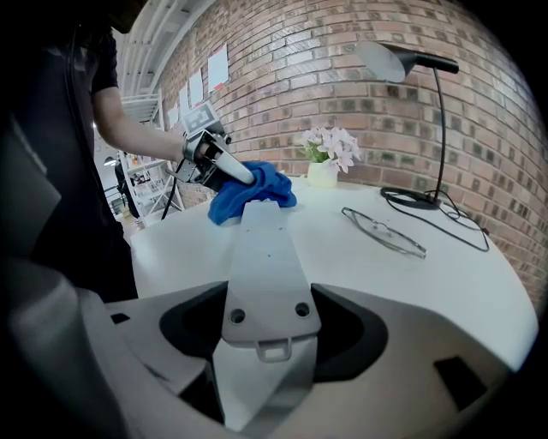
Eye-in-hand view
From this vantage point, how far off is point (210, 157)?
About 208 millimetres
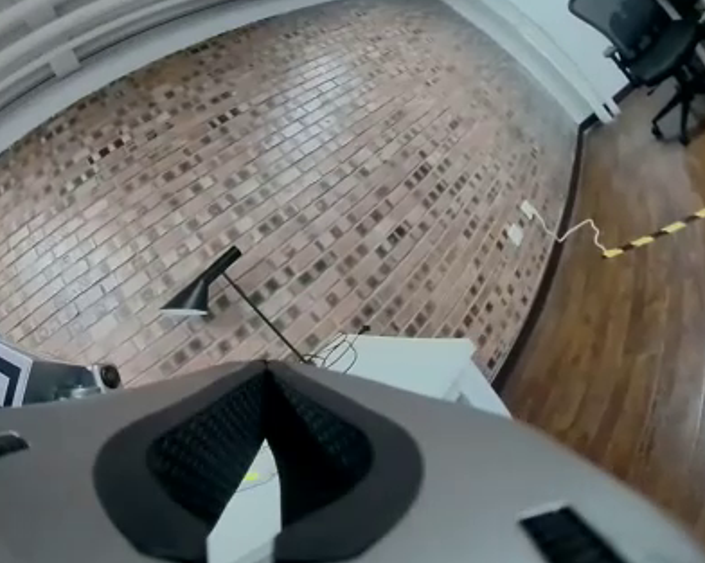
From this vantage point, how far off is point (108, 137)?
About 735 millimetres
